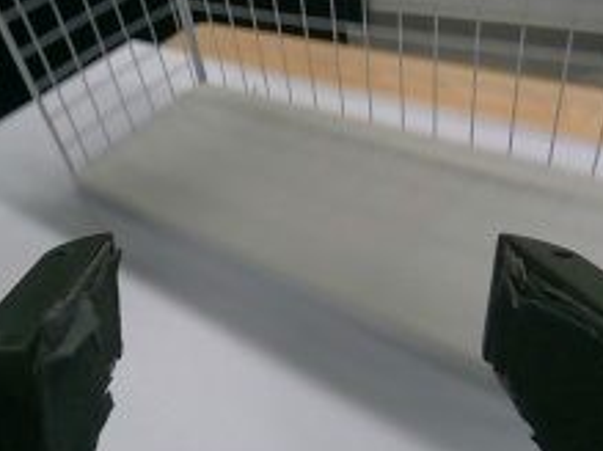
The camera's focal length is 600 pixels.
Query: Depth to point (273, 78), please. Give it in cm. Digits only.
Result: 56.0
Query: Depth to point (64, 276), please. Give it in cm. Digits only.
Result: 8.3
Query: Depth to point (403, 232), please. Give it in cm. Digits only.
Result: 37.8
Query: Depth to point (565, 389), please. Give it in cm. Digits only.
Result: 8.2
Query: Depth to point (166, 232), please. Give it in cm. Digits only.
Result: 41.7
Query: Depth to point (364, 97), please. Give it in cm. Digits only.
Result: 51.3
